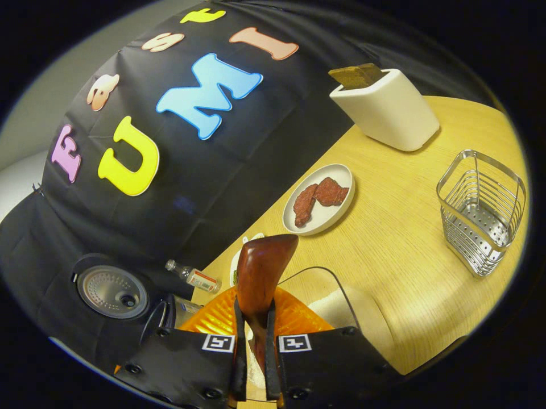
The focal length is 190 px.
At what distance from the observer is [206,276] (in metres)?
0.521

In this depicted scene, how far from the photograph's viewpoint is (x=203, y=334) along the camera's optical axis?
0.060m

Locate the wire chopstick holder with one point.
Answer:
(482, 218)

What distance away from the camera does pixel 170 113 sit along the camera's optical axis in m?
0.524

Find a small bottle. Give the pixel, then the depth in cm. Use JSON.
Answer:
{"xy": [192, 277], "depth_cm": 49.1}

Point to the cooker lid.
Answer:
[112, 291]

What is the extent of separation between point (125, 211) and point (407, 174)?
0.984 meters

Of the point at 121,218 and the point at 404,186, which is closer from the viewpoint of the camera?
the point at 404,186

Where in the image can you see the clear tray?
[323,273]

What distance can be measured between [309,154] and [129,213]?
32.24 inches

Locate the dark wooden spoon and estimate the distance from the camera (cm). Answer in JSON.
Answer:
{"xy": [260, 272], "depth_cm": 8.7}

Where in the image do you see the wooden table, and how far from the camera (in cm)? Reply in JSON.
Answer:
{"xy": [402, 227], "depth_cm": 23.6}

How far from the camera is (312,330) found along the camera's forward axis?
0.246 feet

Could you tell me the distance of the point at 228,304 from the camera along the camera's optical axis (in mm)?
98

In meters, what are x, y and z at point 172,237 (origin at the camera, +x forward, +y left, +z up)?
(0.702, 0.439, -0.166)

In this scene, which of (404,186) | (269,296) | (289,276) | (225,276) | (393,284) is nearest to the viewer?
(269,296)

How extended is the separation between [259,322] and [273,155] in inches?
24.84

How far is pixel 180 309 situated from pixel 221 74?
0.830 metres

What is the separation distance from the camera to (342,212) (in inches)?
13.90

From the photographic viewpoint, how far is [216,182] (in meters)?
0.656

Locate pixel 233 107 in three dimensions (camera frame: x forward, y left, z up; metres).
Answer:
(0.560, 0.134, 0.399)

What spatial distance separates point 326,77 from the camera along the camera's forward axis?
1.790 ft
